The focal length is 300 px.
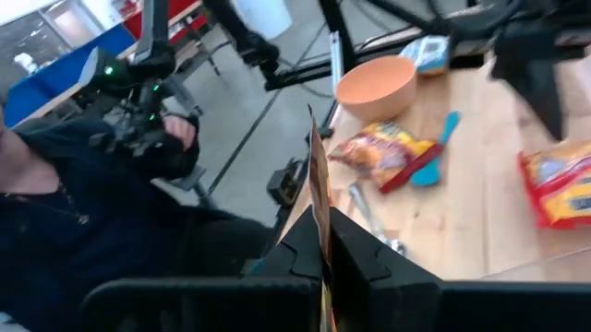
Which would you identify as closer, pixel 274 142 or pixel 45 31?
pixel 274 142

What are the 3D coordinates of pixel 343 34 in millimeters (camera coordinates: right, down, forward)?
(114, -318, 716)

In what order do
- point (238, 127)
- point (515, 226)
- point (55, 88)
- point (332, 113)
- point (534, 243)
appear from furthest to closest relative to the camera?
point (238, 127) > point (55, 88) > point (332, 113) > point (515, 226) > point (534, 243)

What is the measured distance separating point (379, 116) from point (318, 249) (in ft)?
1.61

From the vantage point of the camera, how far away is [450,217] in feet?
1.21

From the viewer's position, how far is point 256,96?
3289 millimetres

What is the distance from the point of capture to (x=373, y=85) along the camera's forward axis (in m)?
0.59

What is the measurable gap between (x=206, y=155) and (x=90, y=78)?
2.35m

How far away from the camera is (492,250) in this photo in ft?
1.05

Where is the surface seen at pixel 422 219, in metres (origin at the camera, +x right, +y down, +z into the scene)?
(0.162, 0.067, 0.382)

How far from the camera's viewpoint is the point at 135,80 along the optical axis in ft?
1.70

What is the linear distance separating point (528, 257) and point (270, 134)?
2.31 metres

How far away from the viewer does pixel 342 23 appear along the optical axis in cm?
69.8

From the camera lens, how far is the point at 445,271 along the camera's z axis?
1.065ft

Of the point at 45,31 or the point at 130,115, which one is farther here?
the point at 45,31

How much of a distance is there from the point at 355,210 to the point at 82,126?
56.0 cm

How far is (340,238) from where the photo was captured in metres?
0.08
